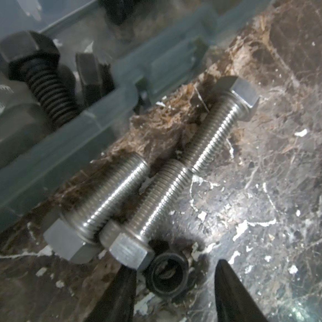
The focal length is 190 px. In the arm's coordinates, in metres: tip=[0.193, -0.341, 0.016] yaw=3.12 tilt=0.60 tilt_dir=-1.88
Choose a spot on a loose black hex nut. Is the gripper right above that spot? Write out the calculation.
Loose black hex nut: pixel (167, 276)
Going straight down, the gripper lands at: (173, 271)
Error right in the picture ≈ -0.002 m
Error up in the picture ≈ -0.005 m
Picture right, in the arm's axes = (cos(yaw), sin(yaw)) = (cos(3.12), sin(3.12)) = (-1.000, 0.022)
Picture up, in the arm's axes = (-sin(yaw), cos(yaw)) = (-0.022, -1.000)
Move = error right × picture right + error up × picture up = -0.002 × (-1.000, 0.022) + (-0.005) × (-0.022, -1.000) = (0.002, 0.005) m
Goal = tip + move = (0.193, -0.341) + (0.002, 0.005) = (0.195, -0.336) m
Distance to move = √(0.002² + 0.005²) = 0.005 m
Lined up (within 0.02 m)? 0.005 < 0.02, so yes
